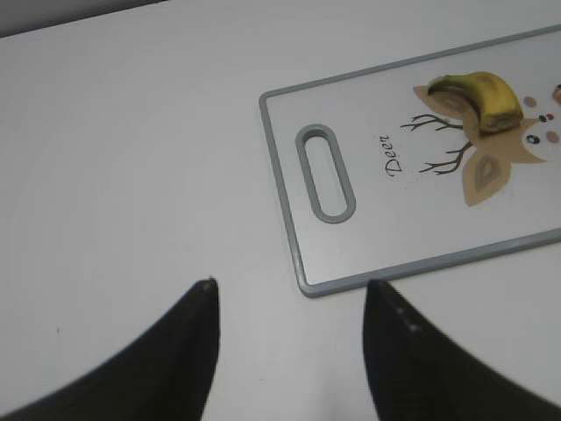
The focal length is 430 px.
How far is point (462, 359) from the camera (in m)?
0.080
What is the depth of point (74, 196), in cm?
43.4
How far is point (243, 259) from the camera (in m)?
0.380
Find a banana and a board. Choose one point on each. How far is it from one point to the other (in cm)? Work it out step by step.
Banana: at (484, 89), depth ≈ 39.7 cm
Board: at (390, 195), depth ≈ 38.9 cm
Difference in the image plane ≈ 13.0 cm
Depth difference = 39.7 - 38.9 = 0.8 cm
Distance = √(difference in the image plane² + depth difference²) = √(13.0² + 0.8²) = 13.0 cm
